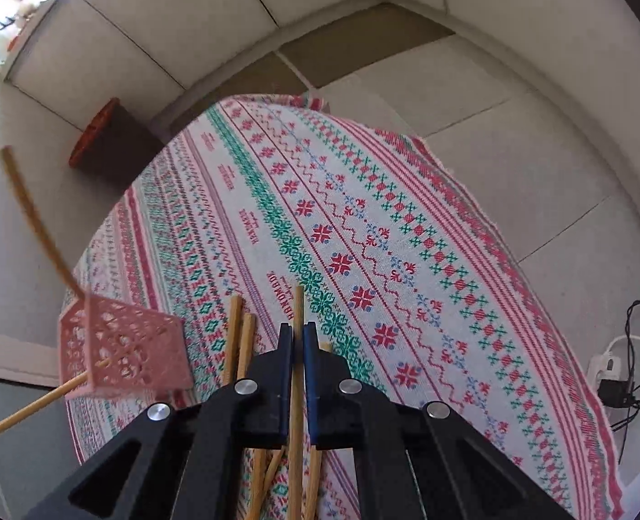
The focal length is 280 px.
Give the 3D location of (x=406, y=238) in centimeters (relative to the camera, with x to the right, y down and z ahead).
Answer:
(5.8, -1.4, 18.1)

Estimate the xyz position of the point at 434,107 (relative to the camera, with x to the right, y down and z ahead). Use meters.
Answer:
(0.254, -0.328, 0.507)

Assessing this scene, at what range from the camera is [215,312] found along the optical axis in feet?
0.722

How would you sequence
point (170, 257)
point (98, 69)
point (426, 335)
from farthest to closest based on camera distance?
point (98, 69) → point (170, 257) → point (426, 335)

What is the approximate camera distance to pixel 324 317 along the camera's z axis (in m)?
0.186

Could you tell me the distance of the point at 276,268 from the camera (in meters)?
0.211

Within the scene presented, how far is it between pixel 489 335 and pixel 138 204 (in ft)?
1.292

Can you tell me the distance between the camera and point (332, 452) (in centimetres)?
15.3

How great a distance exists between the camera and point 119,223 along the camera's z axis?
318 millimetres

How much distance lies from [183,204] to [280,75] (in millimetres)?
701

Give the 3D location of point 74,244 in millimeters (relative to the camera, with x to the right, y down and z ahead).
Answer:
(-691, -46, 569)

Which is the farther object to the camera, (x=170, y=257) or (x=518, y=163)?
(x=518, y=163)

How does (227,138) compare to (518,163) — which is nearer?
(227,138)

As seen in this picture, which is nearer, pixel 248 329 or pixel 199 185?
pixel 248 329

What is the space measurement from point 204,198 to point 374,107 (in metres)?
0.480

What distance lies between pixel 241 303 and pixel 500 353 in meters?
0.188

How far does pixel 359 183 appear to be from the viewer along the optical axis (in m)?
0.208

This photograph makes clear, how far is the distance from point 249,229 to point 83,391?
0.186 m

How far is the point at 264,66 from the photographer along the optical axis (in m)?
0.802

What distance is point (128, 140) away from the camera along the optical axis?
2.123 ft

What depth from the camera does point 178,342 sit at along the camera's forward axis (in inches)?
8.46

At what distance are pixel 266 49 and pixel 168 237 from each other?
2.986 feet

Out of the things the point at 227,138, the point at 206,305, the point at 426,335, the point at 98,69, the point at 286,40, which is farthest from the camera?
the point at 286,40
